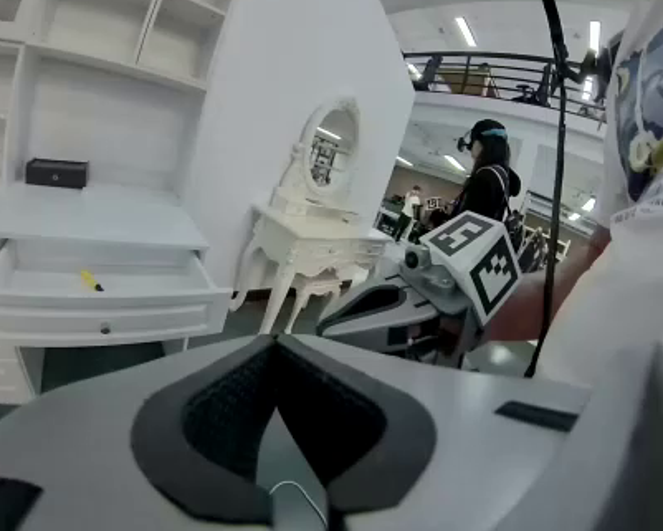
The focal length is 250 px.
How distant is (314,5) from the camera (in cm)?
91.2

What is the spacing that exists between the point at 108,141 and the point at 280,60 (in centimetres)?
92.2

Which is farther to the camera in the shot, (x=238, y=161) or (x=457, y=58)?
(x=457, y=58)

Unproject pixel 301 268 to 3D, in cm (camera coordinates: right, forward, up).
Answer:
(-15.3, 131.4, -2.0)

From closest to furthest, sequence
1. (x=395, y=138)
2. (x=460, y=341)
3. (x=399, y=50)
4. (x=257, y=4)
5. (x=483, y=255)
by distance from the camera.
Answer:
(x=483, y=255) < (x=460, y=341) < (x=257, y=4) < (x=399, y=50) < (x=395, y=138)

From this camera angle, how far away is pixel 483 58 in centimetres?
295.0

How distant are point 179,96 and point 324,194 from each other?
108.2 centimetres

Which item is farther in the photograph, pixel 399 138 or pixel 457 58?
pixel 457 58

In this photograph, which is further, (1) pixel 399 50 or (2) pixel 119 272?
(1) pixel 399 50

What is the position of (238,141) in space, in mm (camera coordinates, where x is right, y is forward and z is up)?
(-445, 1068, 609)

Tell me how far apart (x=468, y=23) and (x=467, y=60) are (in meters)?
1.29

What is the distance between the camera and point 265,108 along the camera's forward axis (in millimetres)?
1070

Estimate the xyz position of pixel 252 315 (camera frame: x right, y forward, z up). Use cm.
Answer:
(-53.4, 168.2, -35.6)

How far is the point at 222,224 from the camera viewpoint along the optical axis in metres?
1.26

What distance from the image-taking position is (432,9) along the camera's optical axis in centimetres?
319.2

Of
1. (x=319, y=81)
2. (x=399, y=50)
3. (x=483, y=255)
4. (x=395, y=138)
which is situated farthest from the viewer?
(x=395, y=138)

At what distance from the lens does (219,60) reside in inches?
25.82

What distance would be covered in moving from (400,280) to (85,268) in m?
0.76

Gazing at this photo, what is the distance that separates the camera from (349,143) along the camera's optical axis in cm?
164.8

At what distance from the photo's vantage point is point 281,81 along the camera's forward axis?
1.05 m

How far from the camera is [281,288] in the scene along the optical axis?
129.6 cm

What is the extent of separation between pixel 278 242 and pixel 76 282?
920 mm

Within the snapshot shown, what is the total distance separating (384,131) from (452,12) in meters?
4.09
